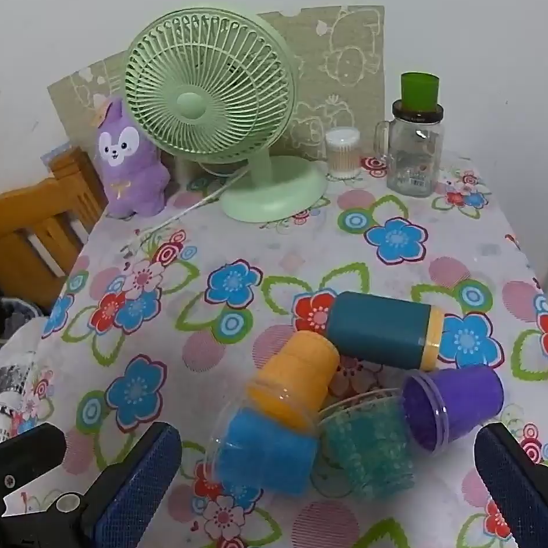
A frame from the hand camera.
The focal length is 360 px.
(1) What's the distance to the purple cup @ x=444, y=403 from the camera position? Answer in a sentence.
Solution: The image puts the purple cup @ x=444, y=403 at a depth of 25.4 cm.
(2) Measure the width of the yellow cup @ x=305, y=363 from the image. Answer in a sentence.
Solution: From the image, the width of the yellow cup @ x=305, y=363 is estimated at 5.8 cm.
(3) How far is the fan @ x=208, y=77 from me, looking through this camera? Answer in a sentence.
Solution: Measured from the camera, the fan @ x=208, y=77 is 28.8 cm away.
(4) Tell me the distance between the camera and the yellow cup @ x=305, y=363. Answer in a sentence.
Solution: From where the picture was taken, the yellow cup @ x=305, y=363 is about 30.5 cm away.
